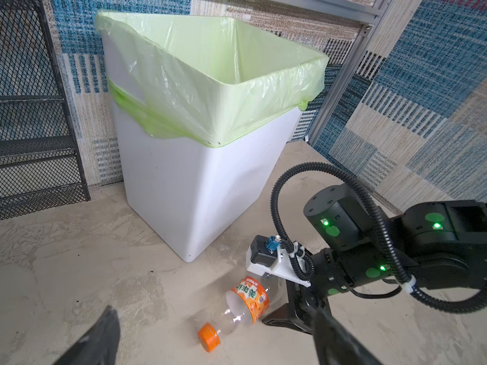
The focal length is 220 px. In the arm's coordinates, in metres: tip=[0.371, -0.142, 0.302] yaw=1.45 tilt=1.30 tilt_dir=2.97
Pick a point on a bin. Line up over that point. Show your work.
Bin: pixel (212, 84)
Spot straight below the gripper: below the picture
Error right in the picture: about -0.007 m
Error up in the picture: about 0.172 m
Picture right, in the arm's axes = (cos(yaw), sin(yaw)) = (cos(1.45), sin(1.45)) = (0.121, 0.993)
Picture up, in the arm's axes = (-sin(yaw), cos(yaw)) = (-0.993, 0.121)
Move = error right * picture right + error up * picture up = -0.007 * (0.121, 0.993) + 0.172 * (-0.993, 0.121) = (-0.172, 0.014) m
Goal = tip + move = (0.371, -0.142) + (-0.172, 0.014) = (0.199, -0.128) m
Distance to move = sqrt((-0.172)^2 + 0.014^2) = 0.173 m
Already lined up (within 0.02 m)? 0.173 >= 0.02, so no
